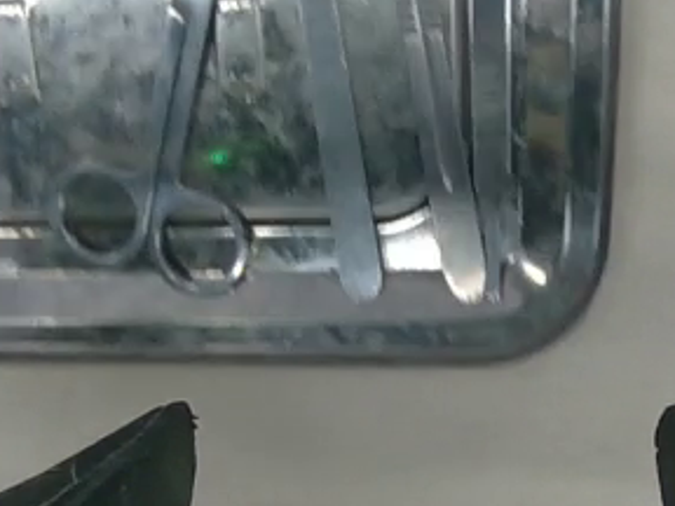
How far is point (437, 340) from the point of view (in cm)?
24.7

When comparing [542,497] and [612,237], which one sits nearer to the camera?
[612,237]

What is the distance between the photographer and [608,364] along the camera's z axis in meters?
0.244

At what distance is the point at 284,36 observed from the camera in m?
0.233

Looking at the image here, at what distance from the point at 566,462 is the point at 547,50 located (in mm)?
113

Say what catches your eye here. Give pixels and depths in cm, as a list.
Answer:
- tray [568, 50]: 22.2 cm

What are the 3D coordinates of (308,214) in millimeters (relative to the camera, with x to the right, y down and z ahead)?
(-7, -10, 245)

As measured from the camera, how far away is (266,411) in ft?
0.869

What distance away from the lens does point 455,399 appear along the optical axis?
10.00 inches

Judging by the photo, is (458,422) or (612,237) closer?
(612,237)

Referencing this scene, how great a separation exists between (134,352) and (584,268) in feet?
0.414

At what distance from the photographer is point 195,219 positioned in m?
0.250

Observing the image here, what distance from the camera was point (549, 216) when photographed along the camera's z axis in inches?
9.18

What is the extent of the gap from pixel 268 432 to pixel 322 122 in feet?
0.297

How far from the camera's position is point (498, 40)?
22.5 centimetres

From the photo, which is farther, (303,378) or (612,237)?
(303,378)

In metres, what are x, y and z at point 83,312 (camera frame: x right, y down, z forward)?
(-0.070, 0.017, 0.263)

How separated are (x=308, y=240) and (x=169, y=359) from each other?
5.5 centimetres
